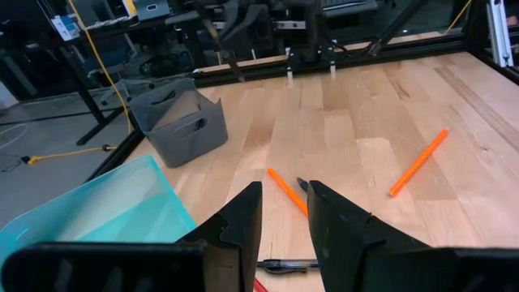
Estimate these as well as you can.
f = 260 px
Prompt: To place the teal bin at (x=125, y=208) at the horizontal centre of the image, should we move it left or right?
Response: Right.

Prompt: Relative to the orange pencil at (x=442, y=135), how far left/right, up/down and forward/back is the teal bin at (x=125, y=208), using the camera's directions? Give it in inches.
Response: Left: 18.5 inches, down: 4.3 inches, forward: 0.7 inches.

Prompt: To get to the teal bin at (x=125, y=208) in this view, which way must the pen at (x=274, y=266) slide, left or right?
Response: Left.

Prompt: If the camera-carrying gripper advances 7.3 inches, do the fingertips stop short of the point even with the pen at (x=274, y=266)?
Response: No.

